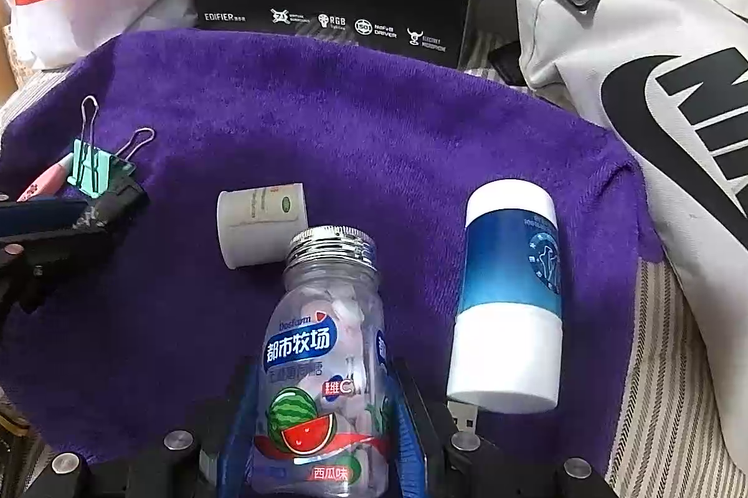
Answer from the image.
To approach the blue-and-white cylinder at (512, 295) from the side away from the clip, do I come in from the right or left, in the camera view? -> right
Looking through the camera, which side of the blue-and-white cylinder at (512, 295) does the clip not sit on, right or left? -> right
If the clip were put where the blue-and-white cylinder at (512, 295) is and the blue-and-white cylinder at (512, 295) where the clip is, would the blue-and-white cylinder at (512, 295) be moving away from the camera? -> yes
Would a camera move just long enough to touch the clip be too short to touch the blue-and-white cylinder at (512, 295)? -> no
